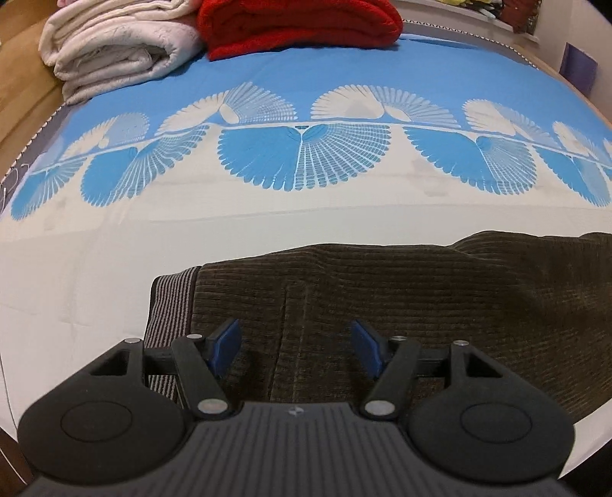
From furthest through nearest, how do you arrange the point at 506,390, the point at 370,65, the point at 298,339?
1. the point at 370,65
2. the point at 298,339
3. the point at 506,390

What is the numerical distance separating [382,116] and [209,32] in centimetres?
57.7

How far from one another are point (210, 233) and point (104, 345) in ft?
0.608

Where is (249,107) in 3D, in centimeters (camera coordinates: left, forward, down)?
(9.2, 48.5, -28.2)

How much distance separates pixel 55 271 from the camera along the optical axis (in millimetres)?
310

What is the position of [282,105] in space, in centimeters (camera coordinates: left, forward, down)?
(3.0, 48.1, -28.1)

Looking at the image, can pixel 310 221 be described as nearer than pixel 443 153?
Yes

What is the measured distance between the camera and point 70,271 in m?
0.309

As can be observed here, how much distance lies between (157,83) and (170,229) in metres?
0.604

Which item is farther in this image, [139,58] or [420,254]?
[139,58]

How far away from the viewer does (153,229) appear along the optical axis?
0.337 metres

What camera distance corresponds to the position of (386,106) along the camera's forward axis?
46.7 cm

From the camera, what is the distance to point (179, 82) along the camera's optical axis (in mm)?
611

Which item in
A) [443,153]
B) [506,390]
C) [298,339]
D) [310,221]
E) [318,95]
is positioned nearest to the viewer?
[506,390]

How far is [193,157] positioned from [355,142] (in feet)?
0.833

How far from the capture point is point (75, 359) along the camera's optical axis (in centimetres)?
24.2

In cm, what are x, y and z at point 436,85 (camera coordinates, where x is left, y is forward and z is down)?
(-33.0, 53.0, -40.6)

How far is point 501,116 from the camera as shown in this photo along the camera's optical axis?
0.462 m

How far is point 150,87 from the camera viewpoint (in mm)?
625

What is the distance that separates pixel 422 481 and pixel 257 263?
0.198 m

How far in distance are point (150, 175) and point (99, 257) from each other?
0.157 meters

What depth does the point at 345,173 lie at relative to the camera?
370 mm
